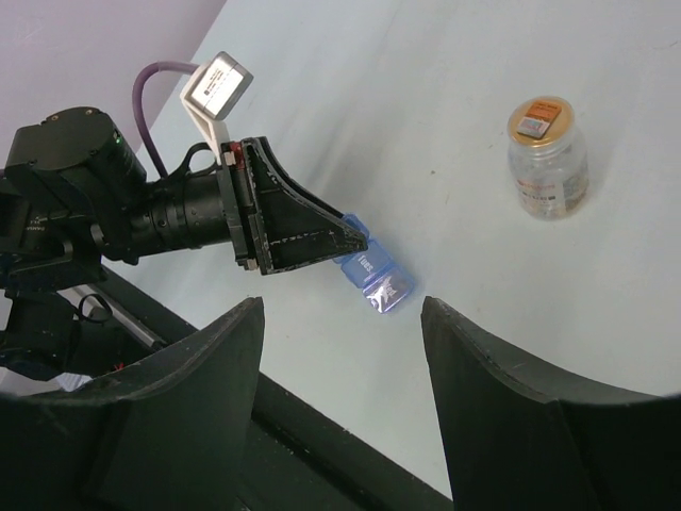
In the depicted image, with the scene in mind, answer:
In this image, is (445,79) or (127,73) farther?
(127,73)

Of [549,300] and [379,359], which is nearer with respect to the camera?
[549,300]

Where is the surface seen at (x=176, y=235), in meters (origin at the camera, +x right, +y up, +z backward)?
(-0.127, 0.017, -0.312)

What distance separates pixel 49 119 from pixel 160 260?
1.054ft

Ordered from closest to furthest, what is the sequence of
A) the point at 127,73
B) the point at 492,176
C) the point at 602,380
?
the point at 602,380 < the point at 492,176 < the point at 127,73

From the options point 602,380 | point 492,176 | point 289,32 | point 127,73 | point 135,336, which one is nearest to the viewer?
point 602,380

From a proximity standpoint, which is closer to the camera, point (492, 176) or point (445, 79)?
point (492, 176)

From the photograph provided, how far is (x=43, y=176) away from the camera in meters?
0.253

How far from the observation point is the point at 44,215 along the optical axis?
0.280m

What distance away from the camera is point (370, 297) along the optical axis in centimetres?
36.5

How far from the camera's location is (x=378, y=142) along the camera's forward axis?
0.448 metres

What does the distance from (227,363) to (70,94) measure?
0.778 meters

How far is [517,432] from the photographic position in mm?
67

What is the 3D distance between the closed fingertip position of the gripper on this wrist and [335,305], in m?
0.251

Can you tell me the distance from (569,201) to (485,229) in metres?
0.070

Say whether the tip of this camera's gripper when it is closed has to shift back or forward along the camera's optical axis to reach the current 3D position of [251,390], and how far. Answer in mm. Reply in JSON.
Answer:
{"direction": "back", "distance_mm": 22}

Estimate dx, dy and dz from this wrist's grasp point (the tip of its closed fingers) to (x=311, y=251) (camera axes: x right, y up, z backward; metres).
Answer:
(-0.025, 0.022, -0.178)

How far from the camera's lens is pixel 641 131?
1.036 feet

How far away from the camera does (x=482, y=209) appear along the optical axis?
1.177ft

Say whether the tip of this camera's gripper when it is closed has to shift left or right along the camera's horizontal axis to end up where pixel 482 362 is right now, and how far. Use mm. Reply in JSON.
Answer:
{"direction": "right", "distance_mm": 30}

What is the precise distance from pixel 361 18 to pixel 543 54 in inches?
10.32

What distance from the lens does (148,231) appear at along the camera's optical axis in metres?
0.306

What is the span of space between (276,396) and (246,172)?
22.0 cm

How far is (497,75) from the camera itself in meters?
0.403

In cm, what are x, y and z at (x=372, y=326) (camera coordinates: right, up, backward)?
(2.5, -6.1, -37.1)

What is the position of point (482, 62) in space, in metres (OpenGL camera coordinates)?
(0.139, 0.198, -0.418)

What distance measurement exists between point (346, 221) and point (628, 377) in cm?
22.7
